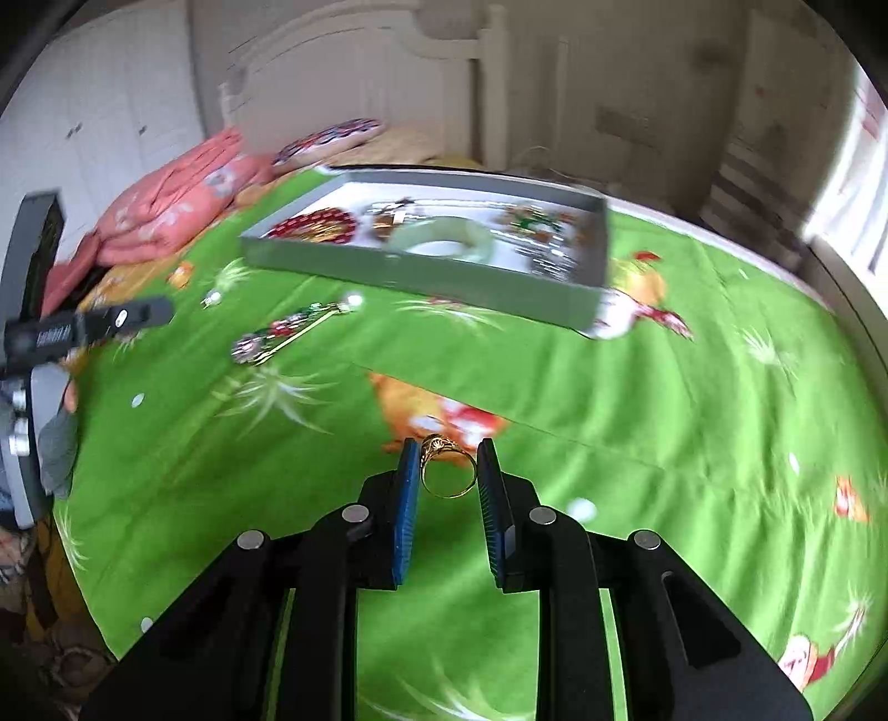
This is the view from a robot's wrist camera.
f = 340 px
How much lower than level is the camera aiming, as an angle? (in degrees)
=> About 47°.
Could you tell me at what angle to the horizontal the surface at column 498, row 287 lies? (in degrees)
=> About 87°.
